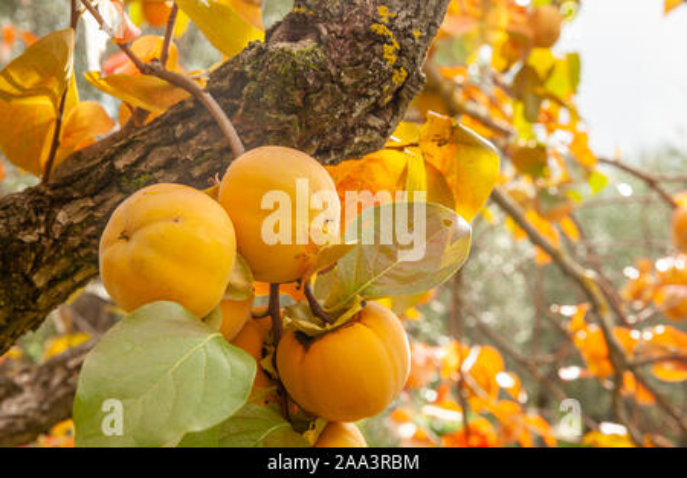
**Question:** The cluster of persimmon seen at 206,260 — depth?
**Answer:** around 38.9 cm

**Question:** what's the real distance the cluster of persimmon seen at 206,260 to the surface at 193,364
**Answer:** around 4.9 cm

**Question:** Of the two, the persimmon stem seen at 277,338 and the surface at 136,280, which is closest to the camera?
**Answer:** the surface at 136,280

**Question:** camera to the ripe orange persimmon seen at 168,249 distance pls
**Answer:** around 38.7 cm

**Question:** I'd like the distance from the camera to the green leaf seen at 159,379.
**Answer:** around 37.3 cm

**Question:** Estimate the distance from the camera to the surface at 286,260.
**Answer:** around 42.3 cm

